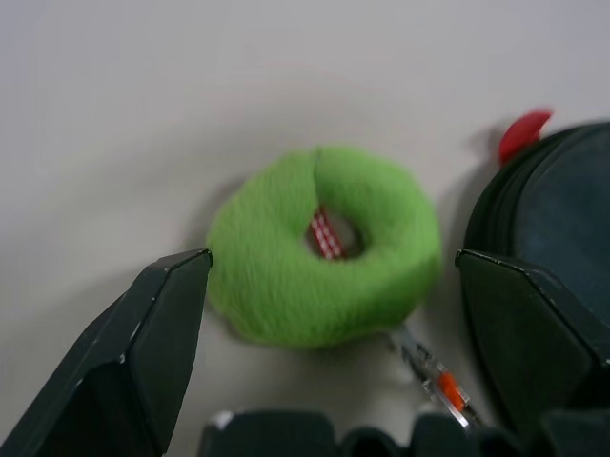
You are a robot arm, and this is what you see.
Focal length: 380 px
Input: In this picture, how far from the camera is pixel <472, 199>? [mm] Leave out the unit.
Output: 139
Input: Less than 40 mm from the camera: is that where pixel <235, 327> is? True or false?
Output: false
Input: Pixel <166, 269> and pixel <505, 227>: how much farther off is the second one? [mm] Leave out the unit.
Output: 39
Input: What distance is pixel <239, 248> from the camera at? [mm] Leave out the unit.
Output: 100
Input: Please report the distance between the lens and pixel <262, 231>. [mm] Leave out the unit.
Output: 101
